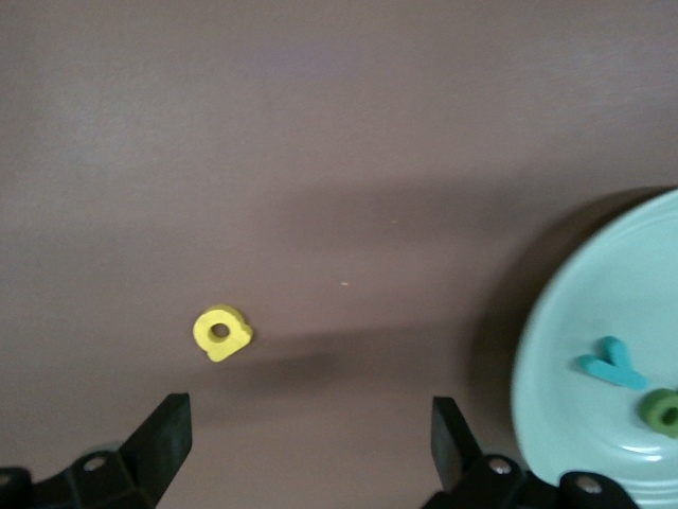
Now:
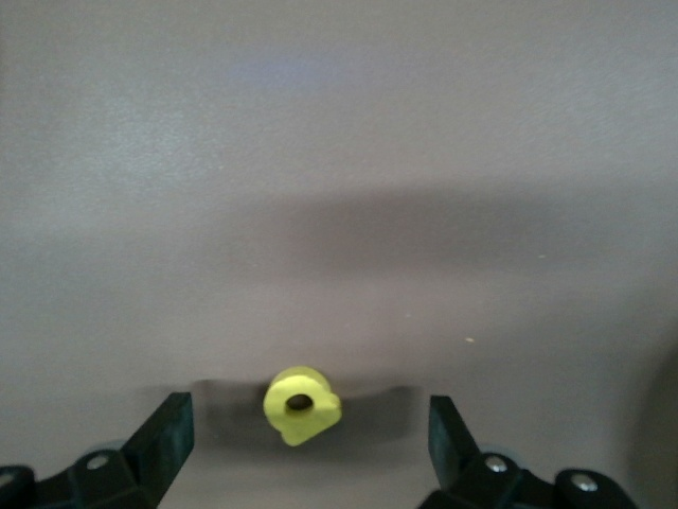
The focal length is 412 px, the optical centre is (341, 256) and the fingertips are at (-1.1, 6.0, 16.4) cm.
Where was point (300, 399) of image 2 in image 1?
[221, 328]
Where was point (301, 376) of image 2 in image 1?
[220, 310]
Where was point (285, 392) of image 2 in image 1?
[209, 322]
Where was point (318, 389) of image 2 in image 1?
[232, 320]
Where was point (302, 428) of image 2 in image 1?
[222, 349]
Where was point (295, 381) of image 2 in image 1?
[215, 313]
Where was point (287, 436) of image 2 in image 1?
[212, 354]
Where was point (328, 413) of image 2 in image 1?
[241, 337]
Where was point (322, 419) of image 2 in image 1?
[237, 342]
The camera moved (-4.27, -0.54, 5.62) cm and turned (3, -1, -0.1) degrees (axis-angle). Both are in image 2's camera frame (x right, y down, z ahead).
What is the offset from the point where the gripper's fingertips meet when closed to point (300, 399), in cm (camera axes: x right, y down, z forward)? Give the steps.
Match in image 1: (221, 328)
Lens distortion: small
Corrected for the turn = (221, 328) rotated by (-3, 1, 0.1) degrees = (227, 350)
Parallax in x = 227 − 300 = -73 px
Pixels from centre = 227 − 341 = -114 px
Depth = (focal length × move right − pixels from centre × move ahead) ÷ parallax = (412 × (-4.27) − (-114) × 5.62) ÷ (-73) = (-1759.24 − (-640.68)) ÷ (-73) = -1118.56 ÷ (-73) = 15.3 cm
Right of the camera = (x − centre x) × depth ÷ focal length = (300 − 341) × 15.3 ÷ 412 = -1.5 cm
Down from the camera = (y − centre y) × depth ÷ focal length = (399 − 256) × 15.3 ÷ 412 = 5.3 cm
Offset = (right, down, depth) − fingertips = (-1.5, 5.3, 15.3) − (-1.1, 6.0, 16.4) = (-0.4, -0.7, -1.1) cm
Would closing now pinch that exact spot? yes
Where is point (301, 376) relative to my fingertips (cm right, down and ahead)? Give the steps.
Match in image 1: (220, 310)
Lens distortion: small
Corrected for the turn = (220, 310) rotated by (-3, 1, 0.1) degrees = (227, 332)
Parallax in x = 227 − 301 = -74 px
Pixels from centre = 227 − 341 = -114 px
Depth = (focal length × move right − pixels from centre × move ahead) ÷ parallax = (412 × (-4.27) − (-114) × 5.62) ÷ (-74) = (-1759.24 − (-640.68)) ÷ (-74) = -1118.56 ÷ (-74) = 15.1 cm
Right of the camera = (x − centre x) × depth ÷ focal length = (301 − 341) × 15.1 ÷ 412 = -1.5 cm
Down from the camera = (y − centre y) × depth ÷ focal length = (376 − 256) × 15.1 ÷ 412 = 4.4 cm
Offset = (right, down, depth) − fingertips = (-1.5, 4.4, 15.1) − (-1.1, 6.0, 16.4) = (-0.4, -1.6, -1.3) cm
Would closing now pinch that exact spot? maybe
